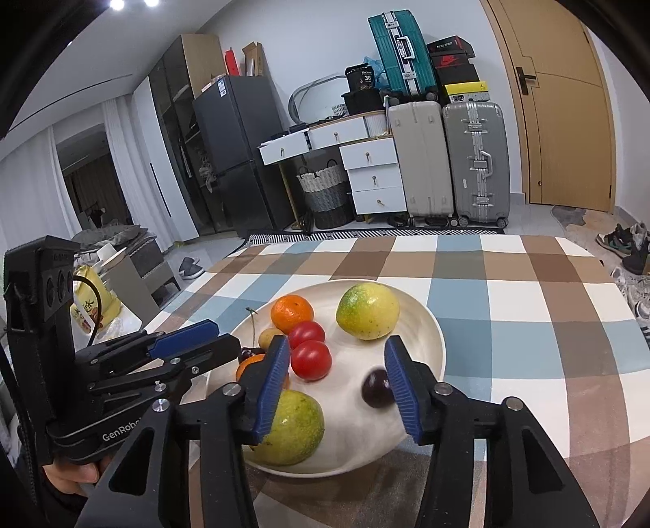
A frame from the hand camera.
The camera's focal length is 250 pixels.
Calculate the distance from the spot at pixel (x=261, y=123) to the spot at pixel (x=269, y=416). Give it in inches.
96.0
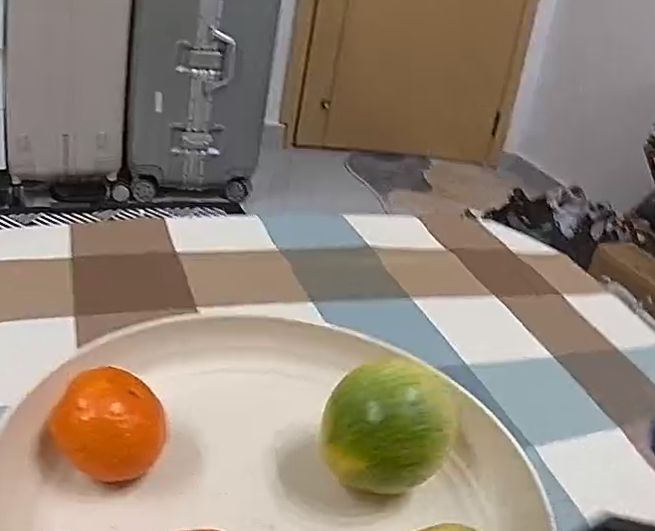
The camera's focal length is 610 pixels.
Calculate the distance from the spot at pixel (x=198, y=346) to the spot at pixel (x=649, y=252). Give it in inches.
73.2
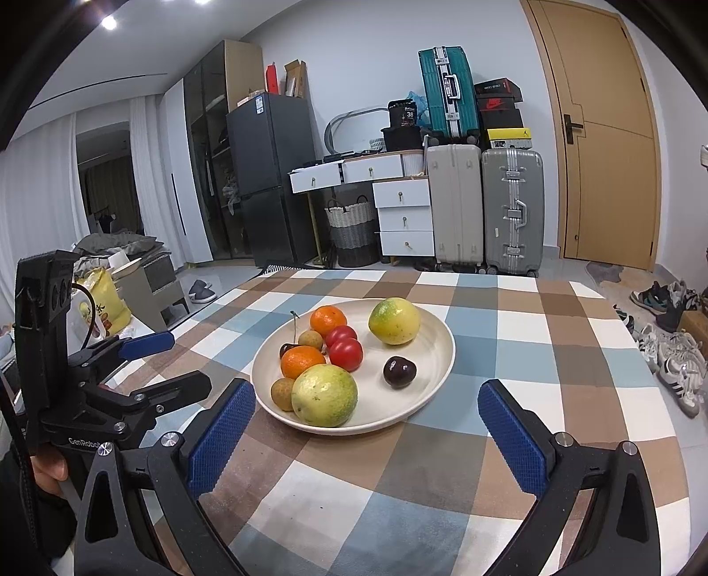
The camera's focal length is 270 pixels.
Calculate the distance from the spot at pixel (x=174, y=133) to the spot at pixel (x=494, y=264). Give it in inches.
158.8
